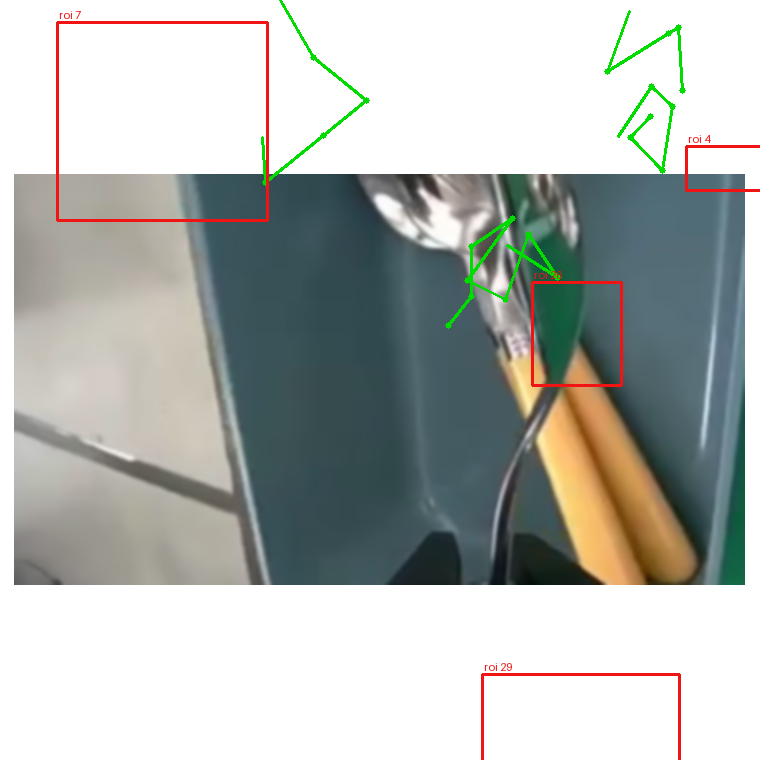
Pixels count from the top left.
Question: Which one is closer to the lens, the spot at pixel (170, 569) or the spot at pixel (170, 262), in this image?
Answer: The spot at pixel (170, 262), it seems.

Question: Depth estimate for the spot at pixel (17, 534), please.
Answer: Approximately 9 feet.

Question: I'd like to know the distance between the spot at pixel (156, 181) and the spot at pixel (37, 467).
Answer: 4 feet

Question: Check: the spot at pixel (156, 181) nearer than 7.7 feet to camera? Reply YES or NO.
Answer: YES

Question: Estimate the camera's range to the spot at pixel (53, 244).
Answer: 6 feet, roughly.

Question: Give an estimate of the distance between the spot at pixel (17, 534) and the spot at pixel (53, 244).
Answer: Around 5 feet.

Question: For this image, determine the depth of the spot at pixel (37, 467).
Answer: 8 feet.

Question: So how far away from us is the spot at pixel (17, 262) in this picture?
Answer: Depth: 7 feet.

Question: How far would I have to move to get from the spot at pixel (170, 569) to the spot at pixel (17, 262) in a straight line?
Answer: Straight line: 3 feet.

